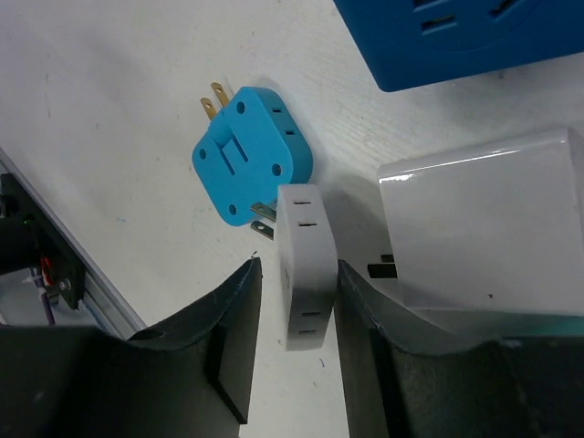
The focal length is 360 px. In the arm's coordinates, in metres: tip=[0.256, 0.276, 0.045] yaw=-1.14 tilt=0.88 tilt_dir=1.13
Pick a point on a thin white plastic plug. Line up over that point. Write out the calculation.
Thin white plastic plug: pixel (305, 242)
Going straight down, the gripper lands at: (295, 267)
Offset right in the picture: about 0.014 m
Offset up in the picture: about 0.017 m
Picture right, in the arm's axes = (cos(yaw), sin(yaw)) = (cos(-1.14), sin(-1.14)) = (0.418, -0.909)
Picture up, in the arm's axes = (-sin(yaw), cos(yaw)) = (0.909, 0.418)
Move = offset right * picture right + offset up * picture up = 0.014 * (0.418, -0.909) + 0.017 * (0.909, 0.418) = (0.021, -0.006) m
Goal = tip + move = (0.256, 0.276) + (0.021, -0.006) = (0.277, 0.270) m
Distance to move = sqrt(0.021^2 + (-0.006)^2) = 0.022 m
Lined up before moving (within 0.02 m)? 0.022 >= 0.02, so no
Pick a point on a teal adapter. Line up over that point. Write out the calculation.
Teal adapter: pixel (251, 156)
Going straight down, the gripper lands at: (295, 267)
Offset right in the picture: about -0.041 m
Offset up in the picture: about 0.043 m
Picture right, in the arm's axes = (cos(yaw), sin(yaw)) = (cos(-1.14), sin(-1.14)) = (0.418, -0.909)
Picture up, in the arm's axes = (-sin(yaw), cos(yaw)) = (0.909, 0.418)
Move = offset right * picture right + offset up * picture up = -0.041 * (0.418, -0.909) + 0.043 * (0.909, 0.418) = (0.022, 0.055) m
Goal = tip + move = (0.256, 0.276) + (0.022, 0.055) = (0.278, 0.331) m
Distance to move = sqrt(0.022^2 + 0.055^2) = 0.059 m
Lined up before moving (within 0.02 m)? 0.059 >= 0.02, so no
